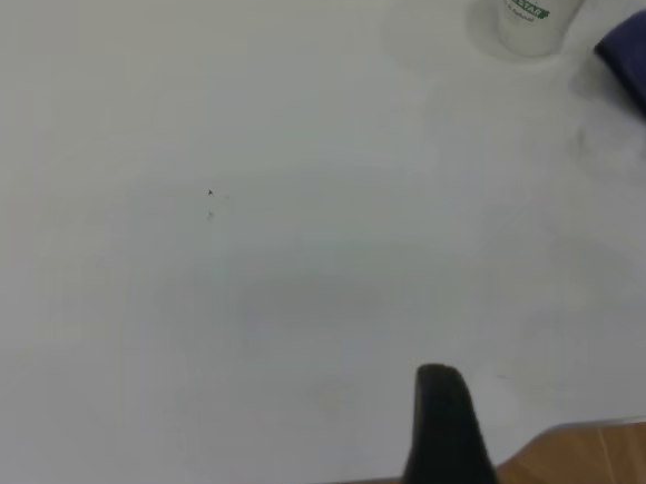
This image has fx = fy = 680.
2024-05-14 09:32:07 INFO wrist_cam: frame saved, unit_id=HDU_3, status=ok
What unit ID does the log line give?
HDU_3
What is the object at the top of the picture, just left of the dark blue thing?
A white cup
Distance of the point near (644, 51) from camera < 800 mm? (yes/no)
Yes.
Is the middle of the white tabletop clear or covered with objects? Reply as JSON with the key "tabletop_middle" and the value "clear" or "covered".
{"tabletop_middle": "clear"}
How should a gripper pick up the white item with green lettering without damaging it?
Grip it gently around its sides so that it isn't crushed.
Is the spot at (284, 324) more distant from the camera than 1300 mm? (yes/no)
No.
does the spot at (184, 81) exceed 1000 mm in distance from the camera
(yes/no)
No.
